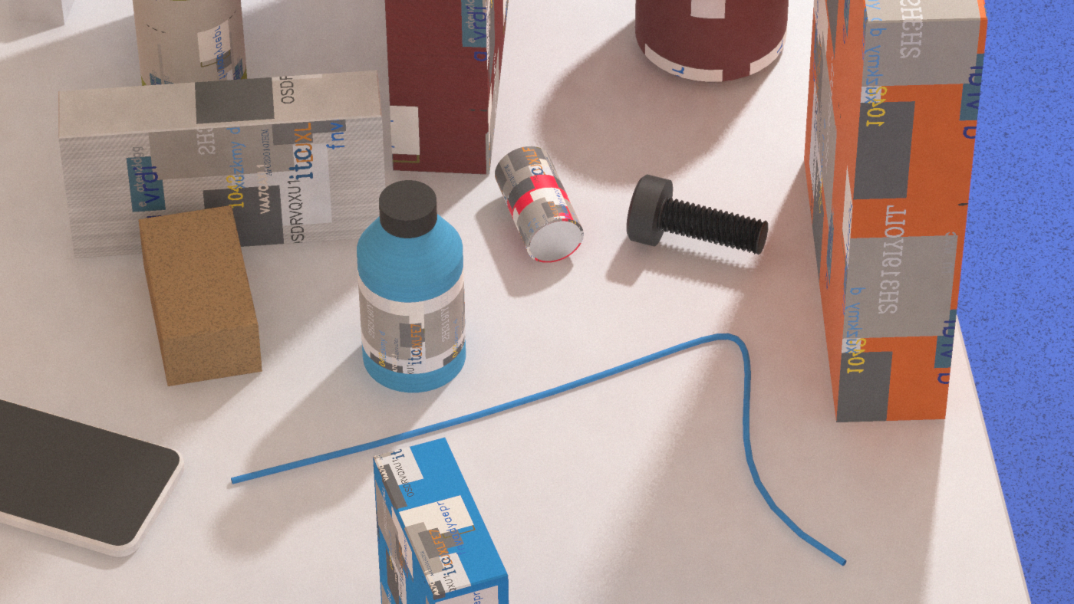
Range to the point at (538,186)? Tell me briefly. It's roughly 2.08 meters from the lens.
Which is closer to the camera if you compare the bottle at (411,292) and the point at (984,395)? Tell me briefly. The bottle at (411,292) is closest.
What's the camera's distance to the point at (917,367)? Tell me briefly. 1.97 meters from the camera.
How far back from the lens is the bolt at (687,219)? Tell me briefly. Approximately 2.08 meters.
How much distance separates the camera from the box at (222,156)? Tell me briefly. The camera is 2.05 meters from the box at (222,156).
